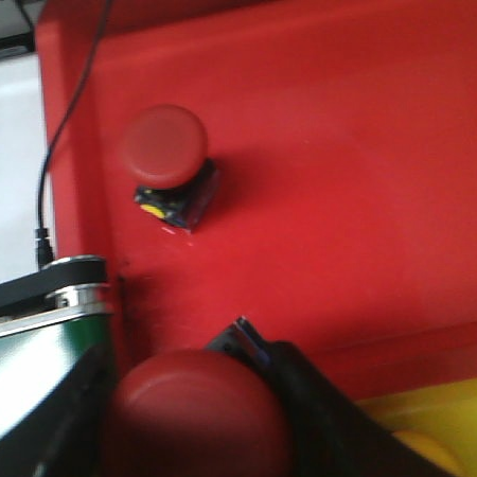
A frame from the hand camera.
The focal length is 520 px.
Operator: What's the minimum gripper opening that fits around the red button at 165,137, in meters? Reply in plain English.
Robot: Width-wise, the red button at 165,137 comes in at 0.037 meters.
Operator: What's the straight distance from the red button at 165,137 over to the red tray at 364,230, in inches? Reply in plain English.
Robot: A straight line from the red button at 165,137 to the red tray at 364,230 would be 4.9 inches long.
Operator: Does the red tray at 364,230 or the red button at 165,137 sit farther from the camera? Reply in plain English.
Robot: Of the two, the red tray at 364,230 and the red button at 165,137, the farther is the red tray.
